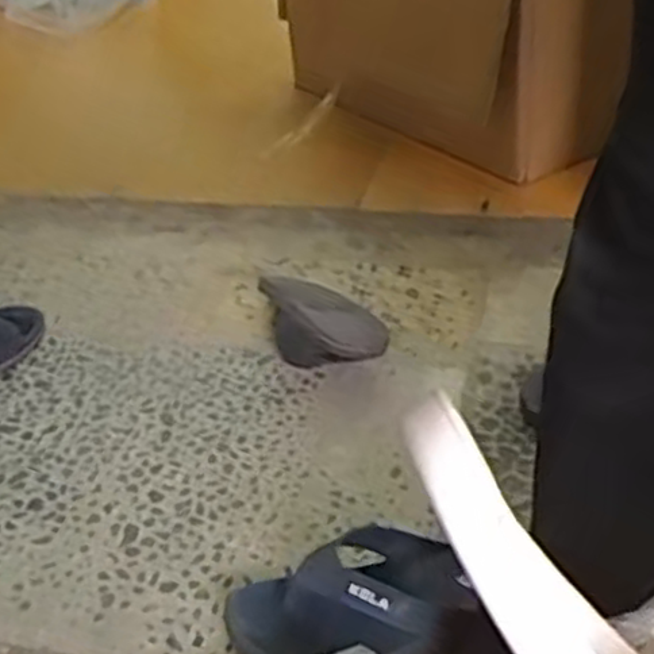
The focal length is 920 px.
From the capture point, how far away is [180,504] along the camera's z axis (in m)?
0.81

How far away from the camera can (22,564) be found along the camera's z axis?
0.76 meters

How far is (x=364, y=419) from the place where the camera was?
0.89 metres

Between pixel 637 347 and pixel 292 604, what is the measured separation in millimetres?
357

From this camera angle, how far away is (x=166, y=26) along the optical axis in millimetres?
2259

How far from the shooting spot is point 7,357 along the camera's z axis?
996 millimetres

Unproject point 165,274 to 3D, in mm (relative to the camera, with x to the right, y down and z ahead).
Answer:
(-199, -64, 1139)

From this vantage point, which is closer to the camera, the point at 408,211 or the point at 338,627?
the point at 338,627

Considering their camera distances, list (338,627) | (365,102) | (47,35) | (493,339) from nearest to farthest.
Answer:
(338,627)
(493,339)
(365,102)
(47,35)

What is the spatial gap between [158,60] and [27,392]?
1.42m

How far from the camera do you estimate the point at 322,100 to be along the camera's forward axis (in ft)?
4.81

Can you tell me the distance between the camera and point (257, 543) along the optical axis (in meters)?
0.76

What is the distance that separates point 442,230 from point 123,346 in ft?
1.43

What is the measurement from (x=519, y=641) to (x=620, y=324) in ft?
0.62

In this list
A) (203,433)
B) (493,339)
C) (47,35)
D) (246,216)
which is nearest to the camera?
(203,433)

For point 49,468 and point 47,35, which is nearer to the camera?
point 49,468

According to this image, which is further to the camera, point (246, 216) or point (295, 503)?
point (246, 216)

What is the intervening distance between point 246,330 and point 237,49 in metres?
1.43

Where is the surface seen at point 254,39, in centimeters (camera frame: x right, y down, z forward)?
(-17.9, -71.0, 231.0)

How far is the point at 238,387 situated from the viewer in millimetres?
948

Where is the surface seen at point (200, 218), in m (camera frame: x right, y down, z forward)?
(-0.169, -0.145, 1.242)

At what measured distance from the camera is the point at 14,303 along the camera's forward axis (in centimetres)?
110.4

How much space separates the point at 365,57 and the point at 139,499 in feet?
2.72
